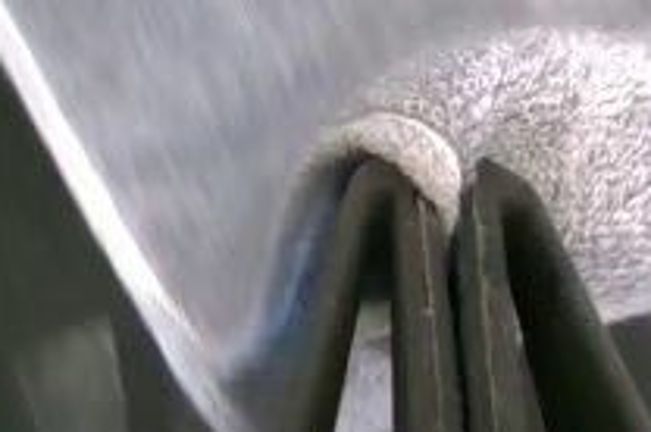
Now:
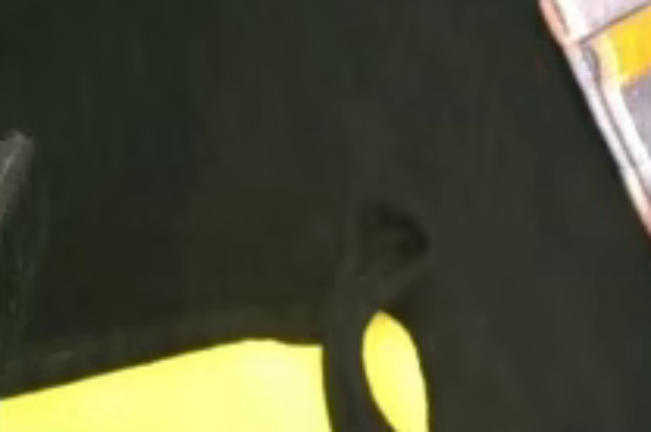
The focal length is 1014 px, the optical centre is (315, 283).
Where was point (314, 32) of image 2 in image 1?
out of view
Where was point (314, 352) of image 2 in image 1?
out of view
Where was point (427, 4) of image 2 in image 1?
out of view
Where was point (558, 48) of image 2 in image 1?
out of view
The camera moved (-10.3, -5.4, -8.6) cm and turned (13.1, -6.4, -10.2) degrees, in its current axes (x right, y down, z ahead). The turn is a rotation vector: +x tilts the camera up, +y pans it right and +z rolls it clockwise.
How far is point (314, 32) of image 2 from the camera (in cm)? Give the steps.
Match in image 1: out of view, so can't triangulate
Estimated depth ≈ 31.3 cm
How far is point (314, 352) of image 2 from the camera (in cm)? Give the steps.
Match in image 1: out of view, so can't triangulate
Estimated depth ≈ 24.4 cm
